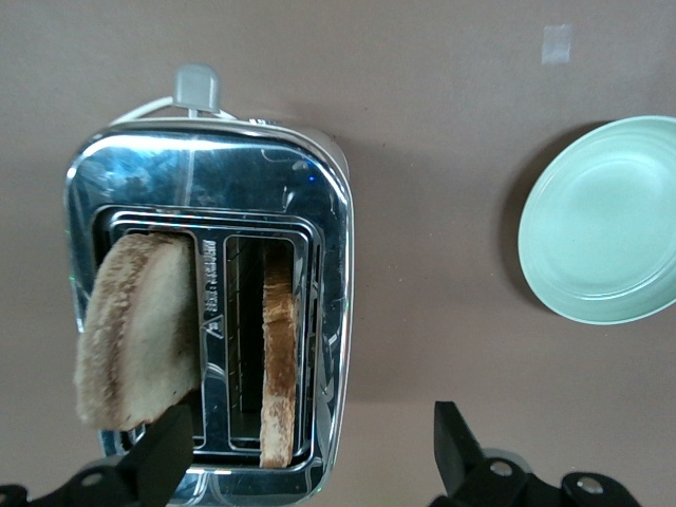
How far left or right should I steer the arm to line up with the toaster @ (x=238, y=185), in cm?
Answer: 4.0 centimeters left, approximately.
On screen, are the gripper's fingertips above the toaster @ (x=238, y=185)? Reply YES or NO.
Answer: NO.
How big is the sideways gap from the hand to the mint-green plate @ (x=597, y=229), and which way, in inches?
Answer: About 10.2 inches right.
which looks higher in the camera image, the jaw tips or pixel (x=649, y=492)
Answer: The jaw tips are higher in the camera image.
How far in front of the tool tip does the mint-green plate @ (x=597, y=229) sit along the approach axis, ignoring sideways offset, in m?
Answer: The mint-green plate @ (x=597, y=229) is 0.238 meters ahead.
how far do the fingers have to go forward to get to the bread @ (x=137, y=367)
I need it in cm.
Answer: Approx. 3.0 centimeters.
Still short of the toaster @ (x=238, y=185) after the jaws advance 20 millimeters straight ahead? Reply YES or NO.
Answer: YES.
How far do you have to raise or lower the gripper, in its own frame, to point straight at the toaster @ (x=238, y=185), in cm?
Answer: The gripper should go 9.4 centimeters up.
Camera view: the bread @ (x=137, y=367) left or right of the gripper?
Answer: Easy: left.
